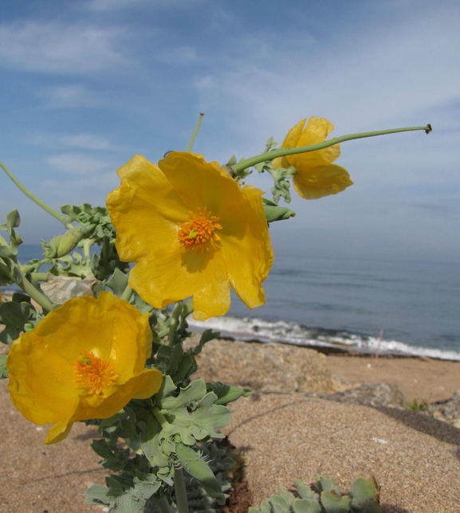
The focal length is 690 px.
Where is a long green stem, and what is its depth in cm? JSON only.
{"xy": [316, 146], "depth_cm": 27.0}
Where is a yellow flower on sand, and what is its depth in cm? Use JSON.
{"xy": [190, 233], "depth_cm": 28.4}
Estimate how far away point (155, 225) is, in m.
0.291
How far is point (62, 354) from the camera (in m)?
0.275
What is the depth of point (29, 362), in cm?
26.1
